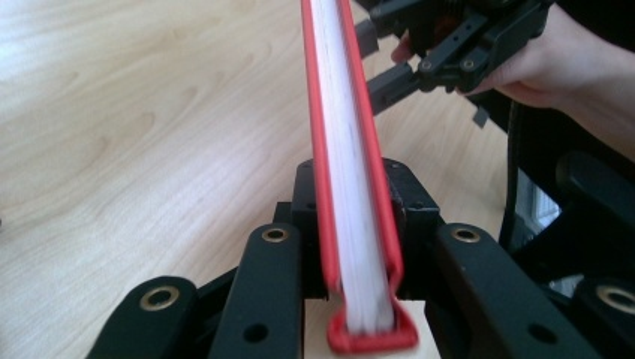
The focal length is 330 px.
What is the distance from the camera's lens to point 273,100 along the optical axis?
0.34m

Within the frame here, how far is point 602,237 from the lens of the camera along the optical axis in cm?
36.3

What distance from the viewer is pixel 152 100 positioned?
0.920ft

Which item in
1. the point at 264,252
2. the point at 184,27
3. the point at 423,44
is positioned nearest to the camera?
the point at 264,252

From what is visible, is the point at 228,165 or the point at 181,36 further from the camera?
the point at 181,36

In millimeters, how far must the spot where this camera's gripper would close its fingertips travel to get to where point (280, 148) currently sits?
210

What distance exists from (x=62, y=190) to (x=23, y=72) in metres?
0.11

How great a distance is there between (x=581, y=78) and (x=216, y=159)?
0.926ft

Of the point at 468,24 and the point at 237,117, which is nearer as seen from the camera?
the point at 468,24

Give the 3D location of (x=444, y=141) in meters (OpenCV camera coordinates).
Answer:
(0.170, -0.051, 0.436)

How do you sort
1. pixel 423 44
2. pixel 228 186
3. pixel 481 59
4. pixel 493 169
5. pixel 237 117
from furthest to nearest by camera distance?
pixel 493 169, pixel 237 117, pixel 228 186, pixel 423 44, pixel 481 59

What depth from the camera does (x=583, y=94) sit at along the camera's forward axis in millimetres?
242

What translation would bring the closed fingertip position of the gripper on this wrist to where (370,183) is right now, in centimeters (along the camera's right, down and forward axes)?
(0.3, -0.1, -3.2)

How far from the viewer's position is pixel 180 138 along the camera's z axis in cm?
27.5

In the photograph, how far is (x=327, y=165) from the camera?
0.08m

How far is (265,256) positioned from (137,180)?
0.22 m

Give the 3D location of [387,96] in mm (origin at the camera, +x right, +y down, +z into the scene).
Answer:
(43, -51, 199)

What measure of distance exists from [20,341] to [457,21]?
32.5cm

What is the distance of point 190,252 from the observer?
0.23 meters

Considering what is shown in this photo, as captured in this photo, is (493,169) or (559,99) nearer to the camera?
(559,99)

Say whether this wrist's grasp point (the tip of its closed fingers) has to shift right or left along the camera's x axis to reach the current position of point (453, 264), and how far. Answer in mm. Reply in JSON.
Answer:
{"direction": "right", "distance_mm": 17}

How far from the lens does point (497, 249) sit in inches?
2.68

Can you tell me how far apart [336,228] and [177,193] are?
20.8cm

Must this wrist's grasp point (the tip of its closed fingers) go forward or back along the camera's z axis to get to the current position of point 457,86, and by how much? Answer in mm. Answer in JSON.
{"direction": "forward", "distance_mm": 82}

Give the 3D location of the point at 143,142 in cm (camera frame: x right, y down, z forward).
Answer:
(-14.0, -2.9, 25.9)

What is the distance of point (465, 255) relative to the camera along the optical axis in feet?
0.22
